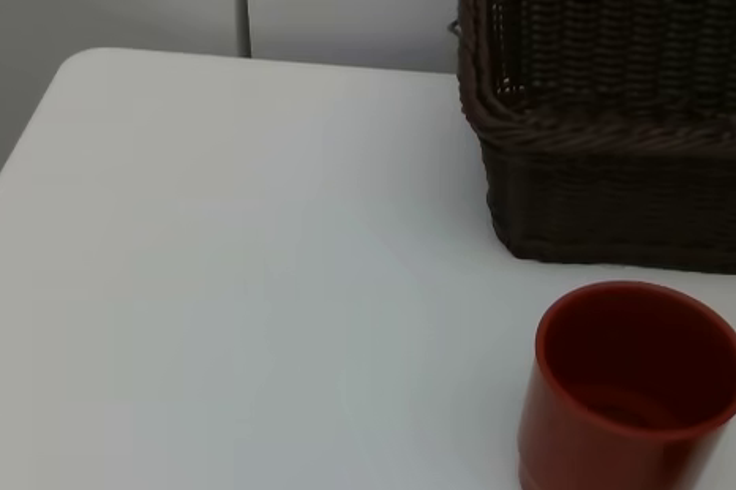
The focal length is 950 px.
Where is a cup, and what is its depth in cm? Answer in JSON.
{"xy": [642, 375], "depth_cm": 42.3}
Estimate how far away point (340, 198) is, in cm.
55.0
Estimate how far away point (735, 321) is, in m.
0.497
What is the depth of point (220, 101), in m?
0.603
